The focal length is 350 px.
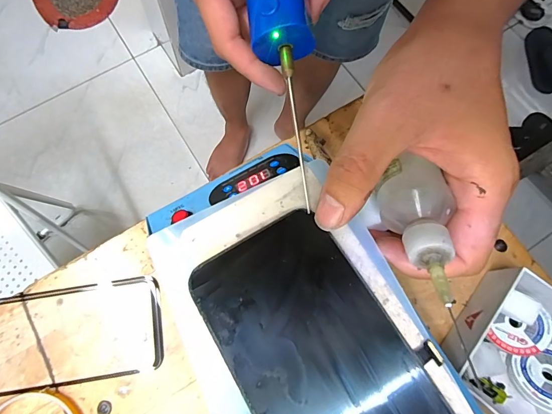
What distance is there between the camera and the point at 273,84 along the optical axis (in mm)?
218

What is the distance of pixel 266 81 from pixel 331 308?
0.453 feet

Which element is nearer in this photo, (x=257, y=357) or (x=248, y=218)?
(x=257, y=357)

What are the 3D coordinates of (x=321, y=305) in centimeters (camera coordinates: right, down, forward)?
(2.1, 4.6, 17.3)

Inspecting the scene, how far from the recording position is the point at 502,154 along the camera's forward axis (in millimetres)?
163

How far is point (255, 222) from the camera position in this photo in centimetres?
18.7

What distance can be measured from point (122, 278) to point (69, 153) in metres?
0.925

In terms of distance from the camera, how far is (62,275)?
0.301 metres

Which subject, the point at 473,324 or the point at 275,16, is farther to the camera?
the point at 473,324

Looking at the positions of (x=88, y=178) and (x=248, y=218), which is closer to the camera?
(x=248, y=218)

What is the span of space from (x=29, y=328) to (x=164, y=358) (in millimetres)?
117

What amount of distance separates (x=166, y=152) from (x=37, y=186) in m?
0.394

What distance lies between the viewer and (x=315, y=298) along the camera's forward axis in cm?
17.4

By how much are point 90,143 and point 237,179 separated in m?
0.978

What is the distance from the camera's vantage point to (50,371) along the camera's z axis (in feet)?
0.917

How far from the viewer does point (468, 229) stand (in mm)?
173

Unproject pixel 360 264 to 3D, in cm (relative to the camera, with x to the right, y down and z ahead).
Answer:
(4.2, 2.9, 18.7)

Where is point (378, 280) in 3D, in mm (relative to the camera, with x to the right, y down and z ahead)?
(51, 36, 185)

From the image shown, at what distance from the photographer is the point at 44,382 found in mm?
277

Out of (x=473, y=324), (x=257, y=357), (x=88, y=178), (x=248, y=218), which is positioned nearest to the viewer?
(x=257, y=357)

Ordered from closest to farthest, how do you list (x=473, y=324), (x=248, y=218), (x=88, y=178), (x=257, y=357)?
(x=257, y=357)
(x=248, y=218)
(x=473, y=324)
(x=88, y=178)

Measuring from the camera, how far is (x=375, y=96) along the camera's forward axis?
0.168 metres

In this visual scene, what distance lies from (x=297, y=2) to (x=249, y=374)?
0.636ft
